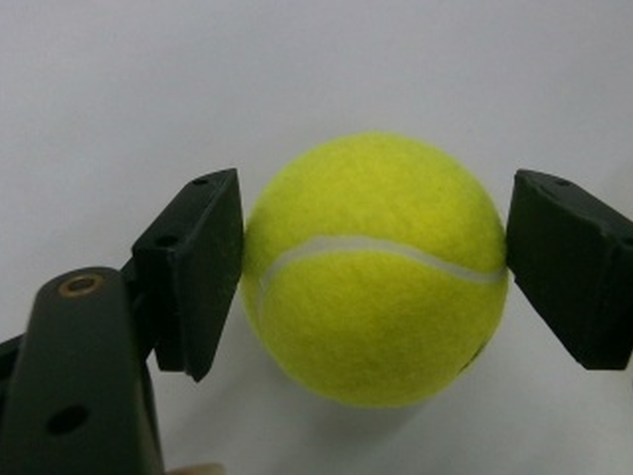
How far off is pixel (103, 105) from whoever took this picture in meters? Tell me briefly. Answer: 0.158 m or so.
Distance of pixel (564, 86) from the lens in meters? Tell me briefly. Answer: 0.176 m or so.
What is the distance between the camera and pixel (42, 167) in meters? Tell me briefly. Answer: Estimated at 0.149 m.
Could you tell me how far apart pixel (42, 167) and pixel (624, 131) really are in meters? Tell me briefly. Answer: About 0.223 m.
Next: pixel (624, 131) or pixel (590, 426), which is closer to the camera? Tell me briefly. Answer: That's pixel (590, 426).
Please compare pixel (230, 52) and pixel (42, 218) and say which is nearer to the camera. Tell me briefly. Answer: Pixel (42, 218) is the nearer one.
